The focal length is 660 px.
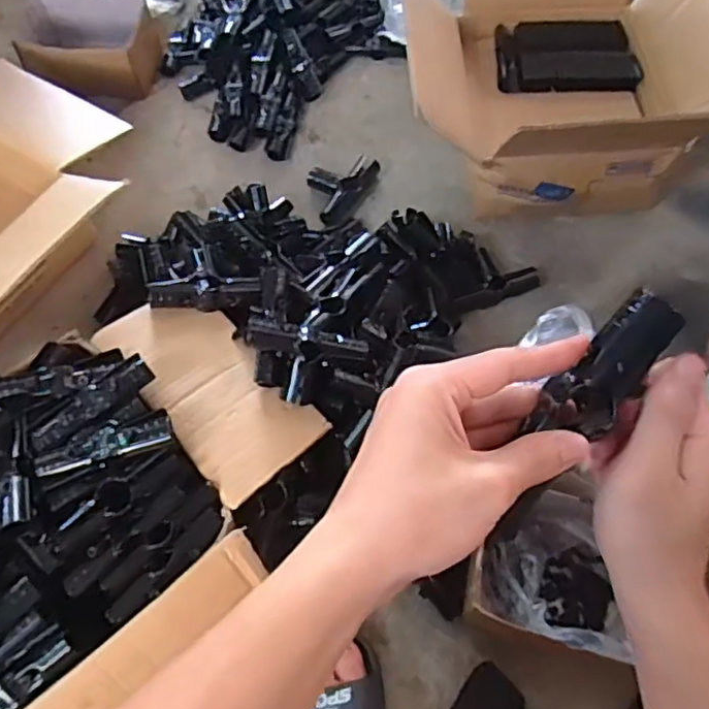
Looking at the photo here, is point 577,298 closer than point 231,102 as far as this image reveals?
Yes

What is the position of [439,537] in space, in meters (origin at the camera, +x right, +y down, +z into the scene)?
(0.035, 0.076, 0.277)

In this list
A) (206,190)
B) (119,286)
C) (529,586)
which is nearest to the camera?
(529,586)

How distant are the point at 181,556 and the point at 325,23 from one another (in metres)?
0.960

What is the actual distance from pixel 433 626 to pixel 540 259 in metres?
0.539

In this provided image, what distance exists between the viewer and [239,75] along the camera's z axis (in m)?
1.109

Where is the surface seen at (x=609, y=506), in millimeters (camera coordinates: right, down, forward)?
(128, 76, 333)

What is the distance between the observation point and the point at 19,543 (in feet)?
2.041

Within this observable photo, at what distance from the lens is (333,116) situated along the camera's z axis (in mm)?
1124

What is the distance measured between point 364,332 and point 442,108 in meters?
0.425

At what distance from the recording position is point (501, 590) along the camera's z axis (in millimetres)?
727

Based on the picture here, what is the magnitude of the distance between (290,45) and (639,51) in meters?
0.583

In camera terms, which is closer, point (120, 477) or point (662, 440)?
point (662, 440)

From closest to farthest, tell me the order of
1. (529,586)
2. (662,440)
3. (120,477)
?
(662,440)
(120,477)
(529,586)

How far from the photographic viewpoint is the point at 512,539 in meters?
0.732

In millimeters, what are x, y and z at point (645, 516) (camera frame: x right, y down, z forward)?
(142, 79, 323)

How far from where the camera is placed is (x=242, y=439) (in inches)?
27.66

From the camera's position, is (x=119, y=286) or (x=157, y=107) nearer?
(x=119, y=286)

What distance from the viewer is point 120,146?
3.589 feet

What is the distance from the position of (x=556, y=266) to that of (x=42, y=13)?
101.0 cm

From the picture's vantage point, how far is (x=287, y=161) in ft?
3.533

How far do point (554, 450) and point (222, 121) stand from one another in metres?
0.931

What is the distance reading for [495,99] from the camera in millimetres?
1039
